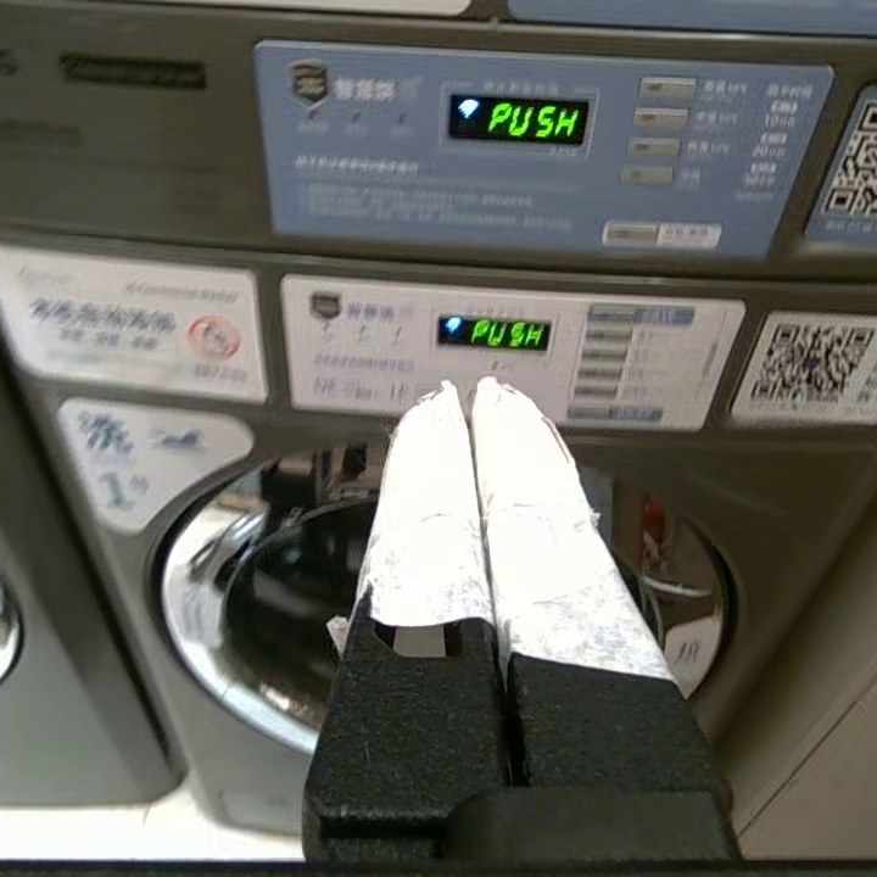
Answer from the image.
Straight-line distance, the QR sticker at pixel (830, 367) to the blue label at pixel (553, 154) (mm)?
241 millimetres
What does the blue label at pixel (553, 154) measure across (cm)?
10.2 centimetres
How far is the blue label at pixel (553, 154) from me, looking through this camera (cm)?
41.1 centimetres
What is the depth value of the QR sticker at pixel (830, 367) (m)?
0.507 metres
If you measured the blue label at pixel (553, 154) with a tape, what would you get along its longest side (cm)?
27.9 centimetres
